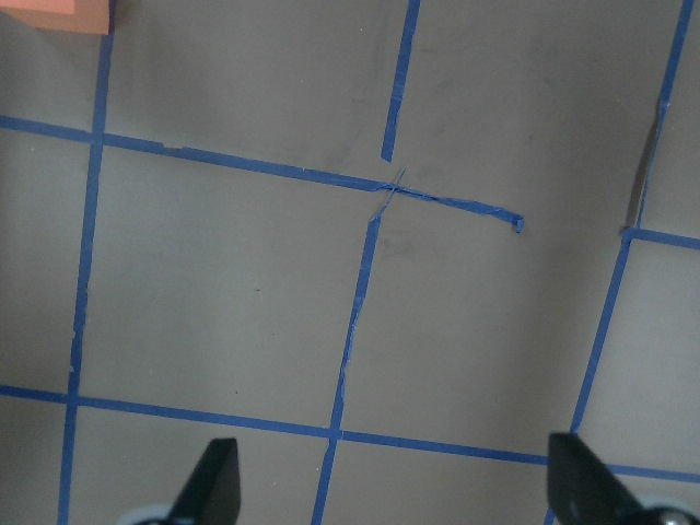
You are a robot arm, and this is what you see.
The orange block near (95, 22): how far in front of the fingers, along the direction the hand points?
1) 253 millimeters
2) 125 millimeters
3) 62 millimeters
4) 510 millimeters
1
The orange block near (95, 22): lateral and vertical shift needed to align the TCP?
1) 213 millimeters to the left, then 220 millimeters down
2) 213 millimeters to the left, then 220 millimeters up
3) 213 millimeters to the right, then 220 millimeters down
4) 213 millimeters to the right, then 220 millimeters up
2
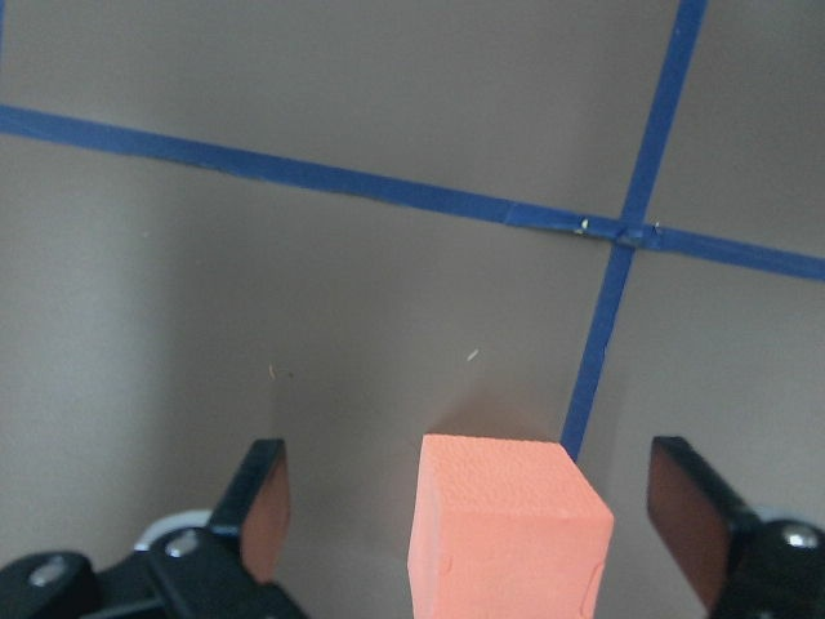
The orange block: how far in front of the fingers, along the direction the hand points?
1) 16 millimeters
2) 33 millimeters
2
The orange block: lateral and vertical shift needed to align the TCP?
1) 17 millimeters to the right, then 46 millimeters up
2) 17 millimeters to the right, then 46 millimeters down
2
